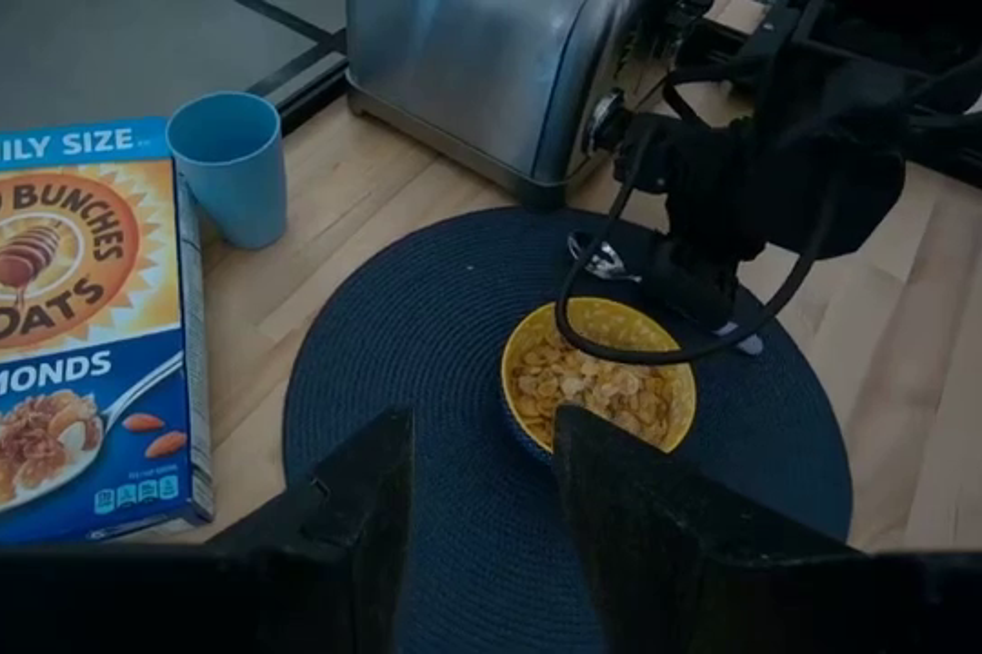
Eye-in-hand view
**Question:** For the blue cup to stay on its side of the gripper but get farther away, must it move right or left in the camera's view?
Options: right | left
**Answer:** left

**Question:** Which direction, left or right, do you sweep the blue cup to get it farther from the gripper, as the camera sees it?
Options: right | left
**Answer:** left

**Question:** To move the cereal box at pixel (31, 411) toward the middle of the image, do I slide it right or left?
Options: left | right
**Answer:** right

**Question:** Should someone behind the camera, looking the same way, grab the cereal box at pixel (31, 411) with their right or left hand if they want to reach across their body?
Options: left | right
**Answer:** right

